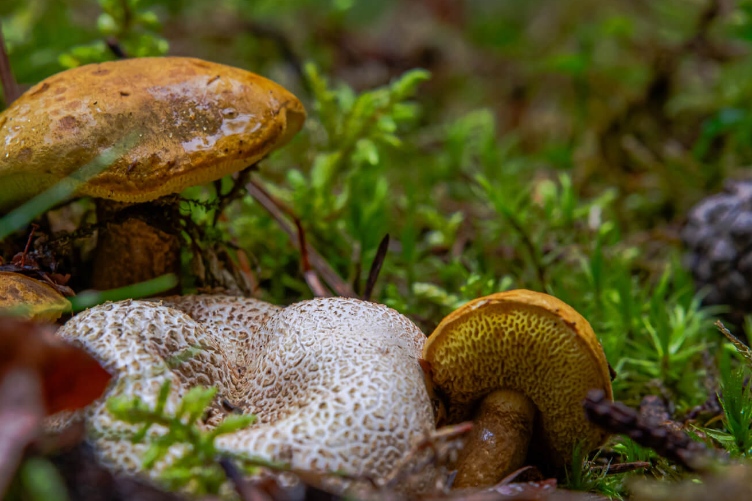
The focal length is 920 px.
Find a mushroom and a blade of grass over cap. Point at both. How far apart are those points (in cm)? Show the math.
Mushroom: at (269, 377), depth ≈ 14.9 cm
Blade of grass over cap: at (50, 195), depth ≈ 14.4 cm
Difference across the image ≈ 4.5 cm
Depth difference = 14.9 − 14.4 = 0.5 cm
Straight-line distance = √(difference across the image² + depth difference²) = √(4.5² + 0.5²) = 4.5 cm
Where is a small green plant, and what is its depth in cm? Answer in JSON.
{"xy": [178, 437], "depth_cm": 12.4}
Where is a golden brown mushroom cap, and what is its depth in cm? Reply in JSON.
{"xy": [135, 120], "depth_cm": 14.8}
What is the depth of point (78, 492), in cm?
11.0
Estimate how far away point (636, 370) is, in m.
0.191
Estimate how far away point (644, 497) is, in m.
0.115
